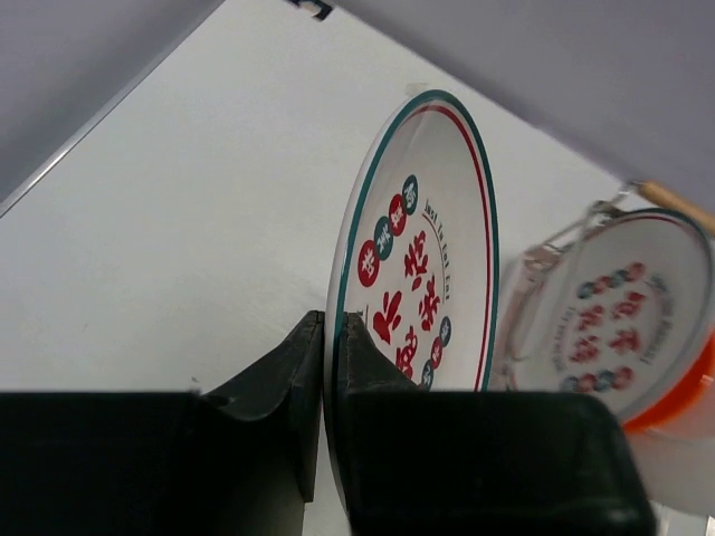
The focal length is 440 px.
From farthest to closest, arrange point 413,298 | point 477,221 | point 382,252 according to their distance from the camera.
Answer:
point 477,221 → point 413,298 → point 382,252

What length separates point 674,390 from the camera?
0.330 metres

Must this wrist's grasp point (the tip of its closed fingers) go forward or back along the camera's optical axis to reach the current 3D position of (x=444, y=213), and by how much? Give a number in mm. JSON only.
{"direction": "forward", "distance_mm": 61}

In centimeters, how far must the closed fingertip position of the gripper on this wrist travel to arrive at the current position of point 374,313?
3.3

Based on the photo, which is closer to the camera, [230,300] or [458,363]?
[458,363]

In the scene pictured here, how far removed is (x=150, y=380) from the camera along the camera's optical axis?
1.334 feet

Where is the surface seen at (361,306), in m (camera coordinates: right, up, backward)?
(0.005, -0.013, -0.171)

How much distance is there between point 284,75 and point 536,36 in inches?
11.76

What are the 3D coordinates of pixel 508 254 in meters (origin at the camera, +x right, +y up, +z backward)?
(0.188, 0.021, -0.515)

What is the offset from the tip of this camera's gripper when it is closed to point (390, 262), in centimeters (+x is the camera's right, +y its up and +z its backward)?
(2.3, 2.1, -3.5)

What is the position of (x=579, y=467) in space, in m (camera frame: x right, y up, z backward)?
(0.016, -0.014, -0.030)

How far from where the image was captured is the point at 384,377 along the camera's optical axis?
0.286ft

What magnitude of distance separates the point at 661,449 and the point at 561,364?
9.2 centimetres

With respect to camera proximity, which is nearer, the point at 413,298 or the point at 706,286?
the point at 413,298

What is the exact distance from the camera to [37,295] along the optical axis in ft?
1.355

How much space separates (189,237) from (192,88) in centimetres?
18.7

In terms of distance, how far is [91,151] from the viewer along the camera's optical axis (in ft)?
1.526

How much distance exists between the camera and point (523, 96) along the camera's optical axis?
0.568m

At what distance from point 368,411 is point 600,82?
1.958 feet

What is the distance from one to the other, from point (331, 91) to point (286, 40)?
91 mm

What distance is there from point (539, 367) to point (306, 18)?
0.508 metres

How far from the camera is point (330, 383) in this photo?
0.399 feet

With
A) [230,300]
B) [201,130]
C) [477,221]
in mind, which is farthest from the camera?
[201,130]

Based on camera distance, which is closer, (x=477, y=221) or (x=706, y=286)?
(x=477, y=221)

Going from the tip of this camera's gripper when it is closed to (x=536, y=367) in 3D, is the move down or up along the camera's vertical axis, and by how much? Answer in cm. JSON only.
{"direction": "down", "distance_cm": 6.9}

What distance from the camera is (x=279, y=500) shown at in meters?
0.067

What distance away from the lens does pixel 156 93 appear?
0.499 meters
